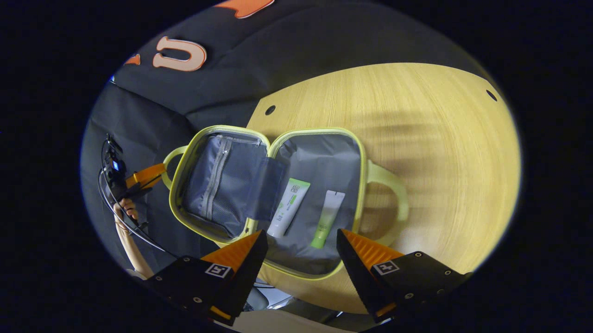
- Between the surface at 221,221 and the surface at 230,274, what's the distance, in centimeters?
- 30 centimeters
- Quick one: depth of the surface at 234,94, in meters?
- 0.53 meters
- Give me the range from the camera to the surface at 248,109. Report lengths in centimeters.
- 64 centimeters
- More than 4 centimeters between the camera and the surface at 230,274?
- Yes
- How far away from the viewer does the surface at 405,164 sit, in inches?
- 9 inches
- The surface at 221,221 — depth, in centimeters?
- 31 centimeters
